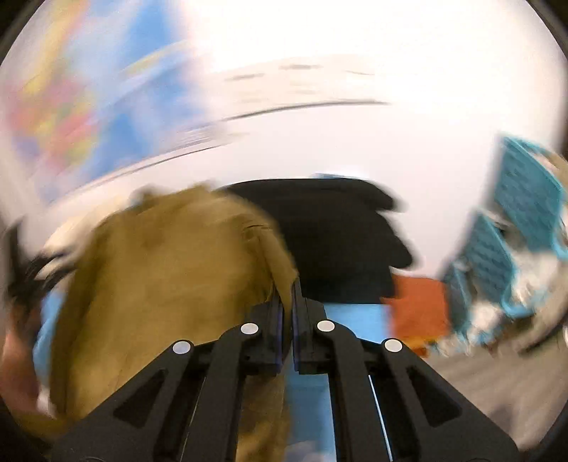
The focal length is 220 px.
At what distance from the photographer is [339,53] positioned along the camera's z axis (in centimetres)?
23.0

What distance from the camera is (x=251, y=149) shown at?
353 millimetres

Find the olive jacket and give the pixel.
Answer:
(160,284)

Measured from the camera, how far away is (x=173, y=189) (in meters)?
0.415

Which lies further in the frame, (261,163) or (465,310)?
(465,310)

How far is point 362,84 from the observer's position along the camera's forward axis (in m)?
0.267

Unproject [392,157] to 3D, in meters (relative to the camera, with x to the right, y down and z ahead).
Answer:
(0.203, -0.141, 0.360)

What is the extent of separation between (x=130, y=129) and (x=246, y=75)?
0.241 m

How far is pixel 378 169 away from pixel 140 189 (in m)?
0.504

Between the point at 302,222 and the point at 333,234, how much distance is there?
4.9 centimetres

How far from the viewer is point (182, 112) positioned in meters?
0.295

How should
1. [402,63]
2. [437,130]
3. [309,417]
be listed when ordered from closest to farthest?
[309,417] < [402,63] < [437,130]

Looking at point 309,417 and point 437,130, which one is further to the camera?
point 437,130

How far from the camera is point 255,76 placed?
259 mm

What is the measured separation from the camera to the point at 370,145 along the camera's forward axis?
0.347 m

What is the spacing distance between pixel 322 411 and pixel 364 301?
14.9cm

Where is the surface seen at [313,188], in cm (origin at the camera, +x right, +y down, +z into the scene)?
(4.9, -7.4, 36.2)

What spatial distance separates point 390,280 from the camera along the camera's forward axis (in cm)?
27.6

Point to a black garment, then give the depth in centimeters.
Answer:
(337, 242), 30.2 centimeters
